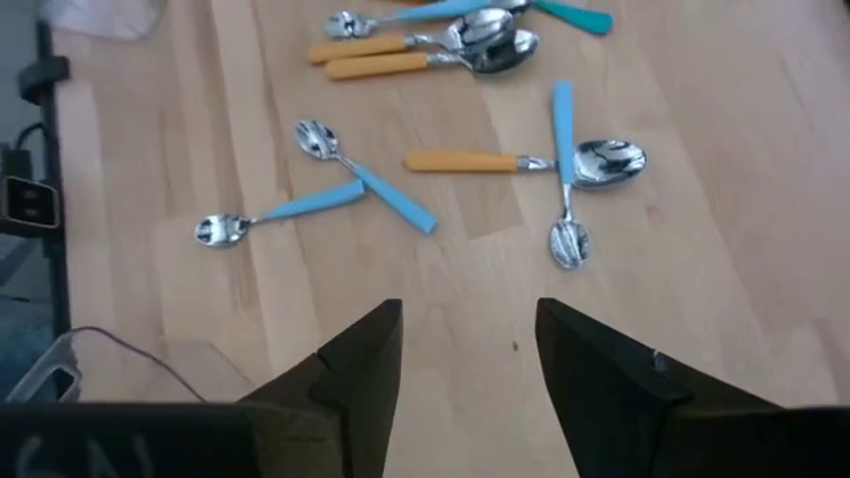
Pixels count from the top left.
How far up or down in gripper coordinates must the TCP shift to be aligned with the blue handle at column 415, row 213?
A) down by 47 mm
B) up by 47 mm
A)
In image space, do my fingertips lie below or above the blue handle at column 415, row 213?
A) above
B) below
B)
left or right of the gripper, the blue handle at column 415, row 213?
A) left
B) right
A)
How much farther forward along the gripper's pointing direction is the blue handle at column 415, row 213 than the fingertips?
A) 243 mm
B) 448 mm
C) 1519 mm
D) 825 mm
A)
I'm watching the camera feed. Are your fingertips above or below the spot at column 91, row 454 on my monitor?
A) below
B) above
B)
